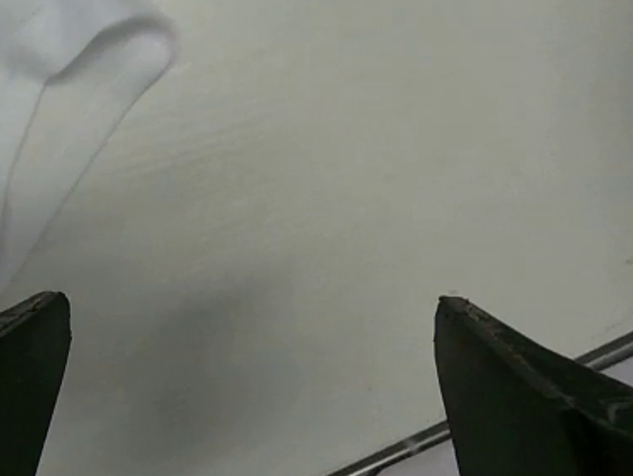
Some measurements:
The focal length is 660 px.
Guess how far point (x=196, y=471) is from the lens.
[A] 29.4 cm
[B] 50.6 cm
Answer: [A]
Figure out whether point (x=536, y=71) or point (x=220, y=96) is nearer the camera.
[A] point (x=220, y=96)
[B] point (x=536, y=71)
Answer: [A]
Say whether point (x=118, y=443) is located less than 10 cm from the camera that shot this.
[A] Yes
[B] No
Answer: [B]
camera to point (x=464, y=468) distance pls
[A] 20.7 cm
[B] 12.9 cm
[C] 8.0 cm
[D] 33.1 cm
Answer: [B]
